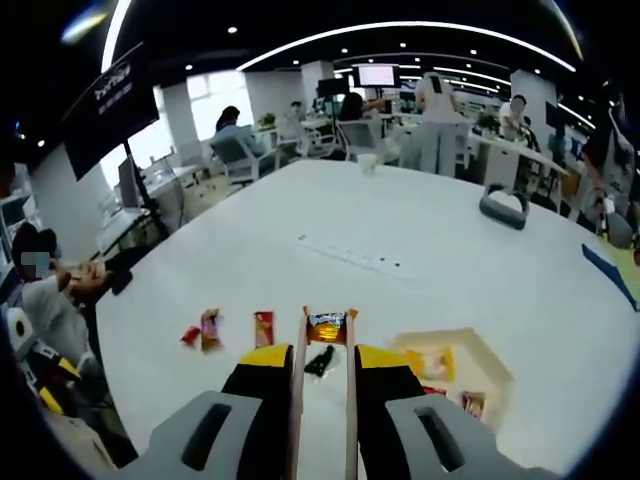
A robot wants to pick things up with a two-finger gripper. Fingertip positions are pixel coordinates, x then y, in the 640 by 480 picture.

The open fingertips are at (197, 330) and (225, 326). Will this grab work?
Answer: Yes

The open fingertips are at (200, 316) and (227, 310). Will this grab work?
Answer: Yes

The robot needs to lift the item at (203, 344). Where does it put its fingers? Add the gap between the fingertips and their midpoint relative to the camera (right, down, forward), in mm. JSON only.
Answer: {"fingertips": [[200, 331], [221, 328]], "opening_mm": 47, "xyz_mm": [-195, 143, 313]}

